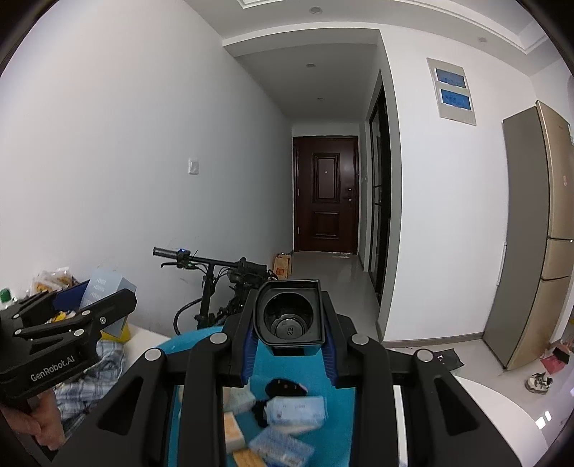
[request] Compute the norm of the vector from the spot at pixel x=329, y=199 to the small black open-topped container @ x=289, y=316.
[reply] Around 13.0 ft.
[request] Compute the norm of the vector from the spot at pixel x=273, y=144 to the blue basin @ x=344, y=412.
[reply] Around 9.7 ft.
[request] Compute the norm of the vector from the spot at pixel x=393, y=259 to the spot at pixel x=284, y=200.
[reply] Around 7.7 ft.
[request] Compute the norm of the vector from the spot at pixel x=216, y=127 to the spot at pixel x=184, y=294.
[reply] Around 3.9 ft.
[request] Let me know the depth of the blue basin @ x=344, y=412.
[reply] Around 0.7 ft.
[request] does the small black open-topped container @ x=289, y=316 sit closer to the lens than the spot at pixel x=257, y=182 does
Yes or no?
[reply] Yes.
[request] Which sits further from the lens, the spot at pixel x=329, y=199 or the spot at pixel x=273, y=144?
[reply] The spot at pixel x=329, y=199.
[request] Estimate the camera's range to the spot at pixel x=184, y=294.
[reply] Around 3.9 ft.
